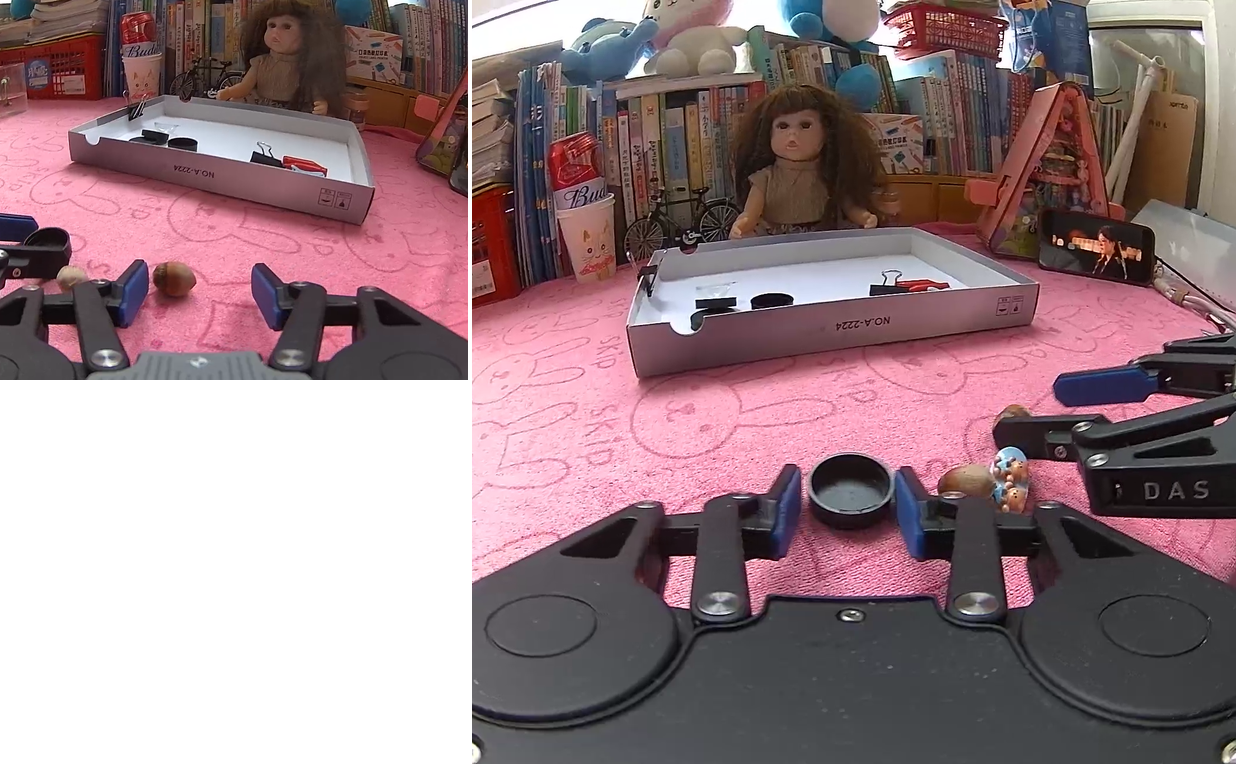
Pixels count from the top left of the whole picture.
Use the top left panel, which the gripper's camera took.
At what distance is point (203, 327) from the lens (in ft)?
0.50

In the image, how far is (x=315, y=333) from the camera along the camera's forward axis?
0.07 metres

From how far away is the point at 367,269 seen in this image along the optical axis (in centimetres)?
20.2

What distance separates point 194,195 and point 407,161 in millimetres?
328

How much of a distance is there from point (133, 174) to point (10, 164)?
0.16 meters

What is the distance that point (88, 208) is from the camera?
0.778 feet

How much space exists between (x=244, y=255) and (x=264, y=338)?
0.227 feet

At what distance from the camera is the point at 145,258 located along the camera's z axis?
0.635 ft

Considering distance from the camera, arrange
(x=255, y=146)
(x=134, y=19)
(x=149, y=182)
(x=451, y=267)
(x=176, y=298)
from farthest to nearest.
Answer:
(x=134, y=19) → (x=255, y=146) → (x=149, y=182) → (x=451, y=267) → (x=176, y=298)

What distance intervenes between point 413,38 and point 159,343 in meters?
0.63

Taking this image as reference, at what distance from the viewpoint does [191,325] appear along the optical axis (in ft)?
0.50

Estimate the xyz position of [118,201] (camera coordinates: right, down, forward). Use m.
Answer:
(-0.096, 0.009, 0.250)

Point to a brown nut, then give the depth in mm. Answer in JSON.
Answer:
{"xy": [174, 278], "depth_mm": 163}

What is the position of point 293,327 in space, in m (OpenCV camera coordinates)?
(0.015, 0.033, 0.070)

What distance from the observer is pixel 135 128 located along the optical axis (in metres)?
0.42

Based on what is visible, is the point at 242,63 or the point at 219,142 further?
the point at 242,63

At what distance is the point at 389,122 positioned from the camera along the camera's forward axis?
0.54 meters

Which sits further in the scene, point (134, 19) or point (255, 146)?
point (134, 19)
